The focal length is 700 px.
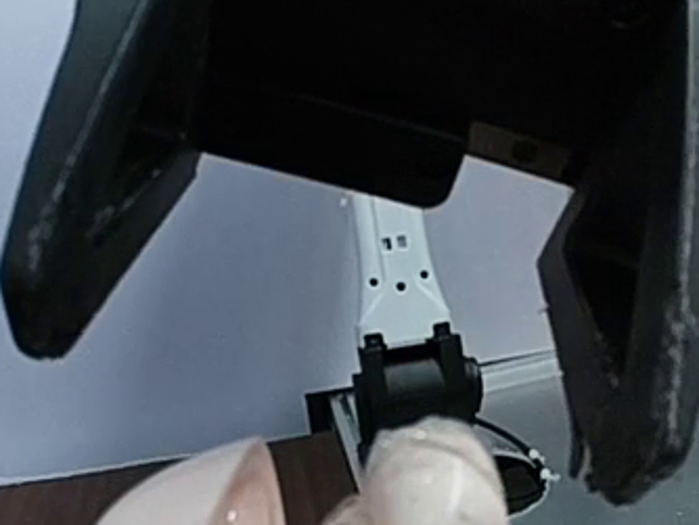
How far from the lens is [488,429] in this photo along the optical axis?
24.12 inches

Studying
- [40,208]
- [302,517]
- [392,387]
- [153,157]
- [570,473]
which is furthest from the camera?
[302,517]

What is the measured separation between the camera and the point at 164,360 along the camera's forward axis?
68.5 cm

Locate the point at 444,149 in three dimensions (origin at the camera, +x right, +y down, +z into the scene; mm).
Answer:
(18, -22, 135)

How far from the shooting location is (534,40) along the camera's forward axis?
119mm

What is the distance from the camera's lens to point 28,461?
0.685 metres

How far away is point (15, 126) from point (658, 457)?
2.167 feet

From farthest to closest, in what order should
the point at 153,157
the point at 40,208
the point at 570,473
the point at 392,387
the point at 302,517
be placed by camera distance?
the point at 302,517 → the point at 570,473 → the point at 392,387 → the point at 153,157 → the point at 40,208

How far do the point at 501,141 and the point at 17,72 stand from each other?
1.941 ft

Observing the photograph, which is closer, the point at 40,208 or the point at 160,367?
the point at 40,208

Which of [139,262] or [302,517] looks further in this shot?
[139,262]

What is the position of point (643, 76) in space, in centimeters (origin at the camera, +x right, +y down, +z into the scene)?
(4.8, -3.1, 10.5)

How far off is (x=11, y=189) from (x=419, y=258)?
1.333 ft

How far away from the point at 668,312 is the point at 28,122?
0.649 meters

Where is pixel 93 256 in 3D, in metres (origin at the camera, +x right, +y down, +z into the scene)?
(-0.030, -0.001, 0.080)

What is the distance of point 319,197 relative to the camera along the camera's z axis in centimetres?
67.1

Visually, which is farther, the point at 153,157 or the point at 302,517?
the point at 302,517

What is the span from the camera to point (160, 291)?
0.668 meters

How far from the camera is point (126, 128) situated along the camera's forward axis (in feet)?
0.261

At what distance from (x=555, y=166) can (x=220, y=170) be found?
1.753ft

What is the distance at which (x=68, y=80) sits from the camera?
2.91 inches

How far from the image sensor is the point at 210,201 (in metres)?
0.655

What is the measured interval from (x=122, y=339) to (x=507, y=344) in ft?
1.330
